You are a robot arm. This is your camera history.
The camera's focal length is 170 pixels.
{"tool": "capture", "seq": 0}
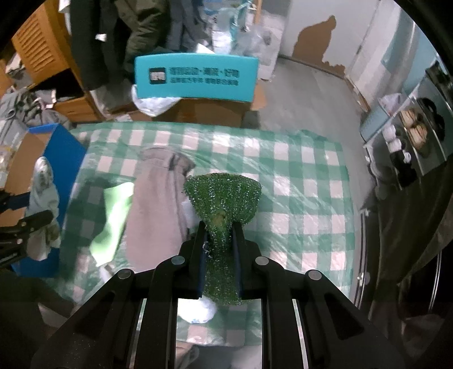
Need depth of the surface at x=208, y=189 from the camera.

12.0 centimetres

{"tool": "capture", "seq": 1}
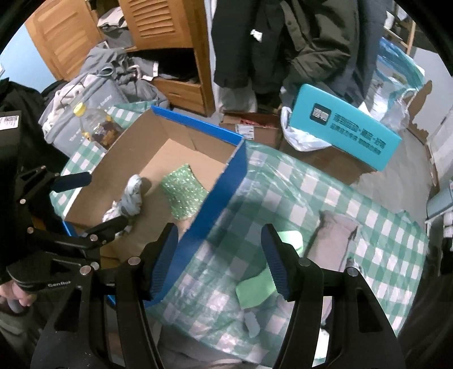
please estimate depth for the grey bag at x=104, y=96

48.7 centimetres

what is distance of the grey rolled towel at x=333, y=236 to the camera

23.7 centimetres

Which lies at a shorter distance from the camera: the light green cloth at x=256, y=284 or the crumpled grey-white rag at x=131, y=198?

the light green cloth

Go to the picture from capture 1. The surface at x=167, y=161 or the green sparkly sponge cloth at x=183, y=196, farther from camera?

the surface at x=167, y=161

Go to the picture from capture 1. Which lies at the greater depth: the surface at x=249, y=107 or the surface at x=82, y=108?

the surface at x=249, y=107

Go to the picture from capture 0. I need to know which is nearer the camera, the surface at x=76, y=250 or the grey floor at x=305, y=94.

the surface at x=76, y=250

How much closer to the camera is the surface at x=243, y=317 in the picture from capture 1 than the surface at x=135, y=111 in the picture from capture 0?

41.5 centimetres

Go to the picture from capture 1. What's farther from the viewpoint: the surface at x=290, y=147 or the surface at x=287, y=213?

the surface at x=290, y=147

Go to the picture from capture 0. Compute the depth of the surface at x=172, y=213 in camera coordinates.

26.1 centimetres

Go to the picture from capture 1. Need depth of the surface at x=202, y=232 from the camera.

25.9 centimetres

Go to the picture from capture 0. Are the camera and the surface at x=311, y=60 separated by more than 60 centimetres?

yep

